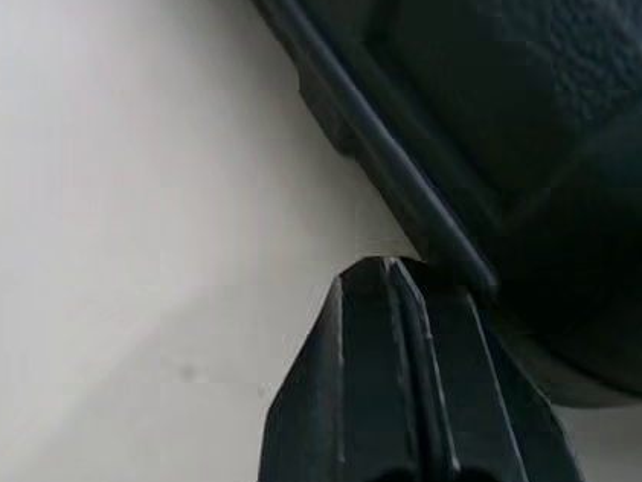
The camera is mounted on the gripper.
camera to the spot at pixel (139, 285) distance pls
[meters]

0.102 meters.

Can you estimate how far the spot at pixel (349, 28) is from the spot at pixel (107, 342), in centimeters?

6.2 centimeters.

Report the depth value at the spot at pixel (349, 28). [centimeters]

8.5 centimeters.

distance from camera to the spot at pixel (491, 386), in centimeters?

6.2 centimeters.

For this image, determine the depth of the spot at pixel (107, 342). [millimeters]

98 millimeters.

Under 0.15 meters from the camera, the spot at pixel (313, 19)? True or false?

True.

